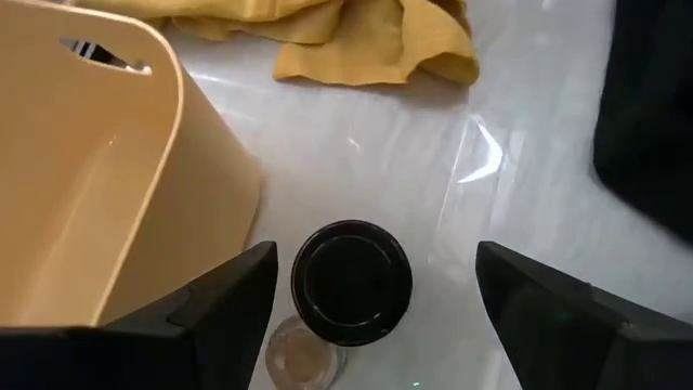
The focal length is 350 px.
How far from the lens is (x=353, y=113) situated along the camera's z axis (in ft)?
0.844

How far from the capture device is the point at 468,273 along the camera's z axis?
0.218 metres

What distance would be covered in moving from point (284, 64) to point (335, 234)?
0.186 meters

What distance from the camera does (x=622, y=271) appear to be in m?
0.202

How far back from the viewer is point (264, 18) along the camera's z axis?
0.267 m

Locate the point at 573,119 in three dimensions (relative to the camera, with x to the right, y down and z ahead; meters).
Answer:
(0.146, -0.051, 0.226)

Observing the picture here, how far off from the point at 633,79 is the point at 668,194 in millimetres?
69

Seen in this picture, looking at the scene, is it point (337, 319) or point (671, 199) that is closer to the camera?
point (337, 319)

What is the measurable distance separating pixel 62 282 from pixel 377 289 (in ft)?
0.883

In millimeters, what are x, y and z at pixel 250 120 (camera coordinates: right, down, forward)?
(-76, -60, 272)

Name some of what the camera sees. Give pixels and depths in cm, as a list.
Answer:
- yellow tray (88,185): 27.4 cm
- upright black-lidded spice jar (352,284): 12.4 cm

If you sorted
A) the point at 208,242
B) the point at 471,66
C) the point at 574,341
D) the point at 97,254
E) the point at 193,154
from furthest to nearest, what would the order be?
the point at 97,254, the point at 471,66, the point at 208,242, the point at 193,154, the point at 574,341

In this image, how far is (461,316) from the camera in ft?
0.700

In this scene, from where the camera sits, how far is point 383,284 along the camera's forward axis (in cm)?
12.3

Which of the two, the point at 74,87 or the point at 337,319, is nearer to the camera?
the point at 337,319

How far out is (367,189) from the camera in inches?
9.54

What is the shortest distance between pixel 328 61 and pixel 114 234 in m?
0.210

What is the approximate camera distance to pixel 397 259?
127 mm
